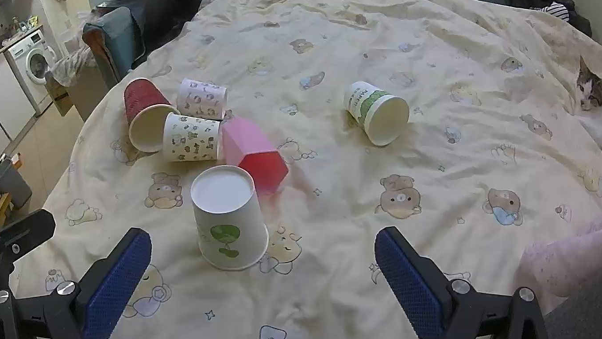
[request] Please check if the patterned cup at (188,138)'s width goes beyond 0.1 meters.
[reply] no
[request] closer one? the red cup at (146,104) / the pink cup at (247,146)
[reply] the pink cup
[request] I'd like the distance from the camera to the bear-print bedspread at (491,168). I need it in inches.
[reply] 10.2 inches
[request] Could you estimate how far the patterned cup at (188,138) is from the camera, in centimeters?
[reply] 34.2 centimeters
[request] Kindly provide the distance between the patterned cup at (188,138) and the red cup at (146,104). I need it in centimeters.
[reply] 9.8 centimeters
